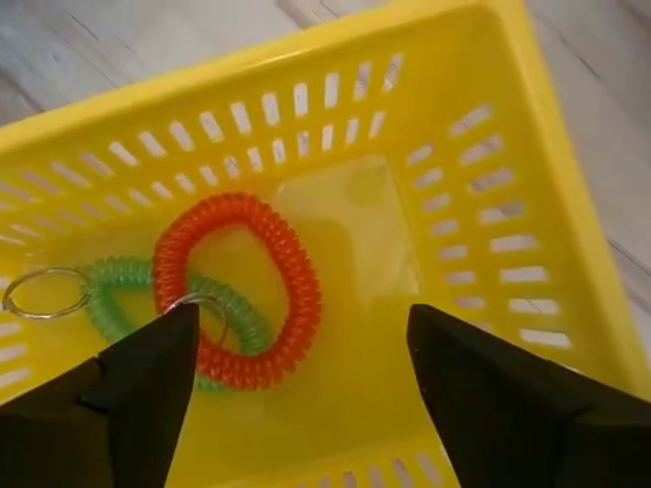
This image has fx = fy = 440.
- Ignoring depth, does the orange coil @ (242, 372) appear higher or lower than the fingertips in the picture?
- Lower.
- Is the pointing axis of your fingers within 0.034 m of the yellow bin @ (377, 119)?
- No.
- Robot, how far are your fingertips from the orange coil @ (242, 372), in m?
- 0.023 m.
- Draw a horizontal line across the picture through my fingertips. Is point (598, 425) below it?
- Yes.
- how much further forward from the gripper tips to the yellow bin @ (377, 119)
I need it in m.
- 0.024 m.
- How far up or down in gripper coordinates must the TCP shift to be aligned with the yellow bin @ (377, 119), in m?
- Up by 0.046 m.
